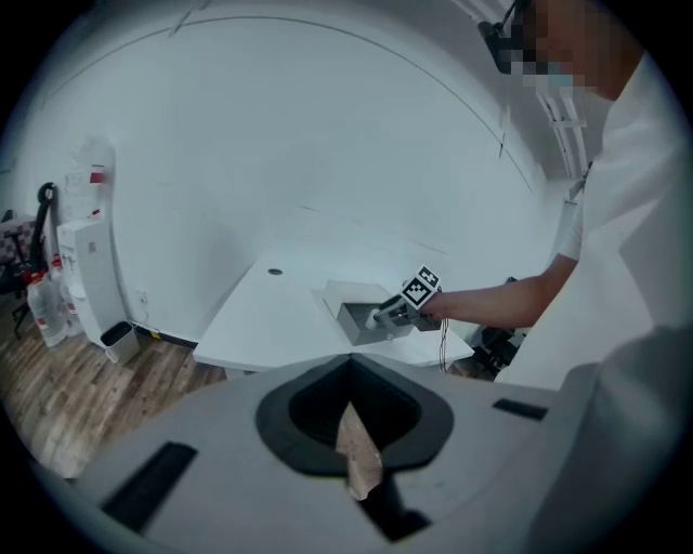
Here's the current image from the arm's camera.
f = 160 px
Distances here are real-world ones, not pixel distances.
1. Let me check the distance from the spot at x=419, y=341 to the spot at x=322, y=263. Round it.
23 inches.
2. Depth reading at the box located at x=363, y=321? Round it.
17 inches.
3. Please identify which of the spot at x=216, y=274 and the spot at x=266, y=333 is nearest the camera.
The spot at x=266, y=333.
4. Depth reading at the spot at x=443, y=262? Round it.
41 inches.
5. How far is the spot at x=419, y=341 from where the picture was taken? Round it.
20 inches.
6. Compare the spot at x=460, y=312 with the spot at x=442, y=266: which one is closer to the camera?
The spot at x=460, y=312.
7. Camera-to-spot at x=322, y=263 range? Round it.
33 inches.
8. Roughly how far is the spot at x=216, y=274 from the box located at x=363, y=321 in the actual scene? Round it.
31 inches.
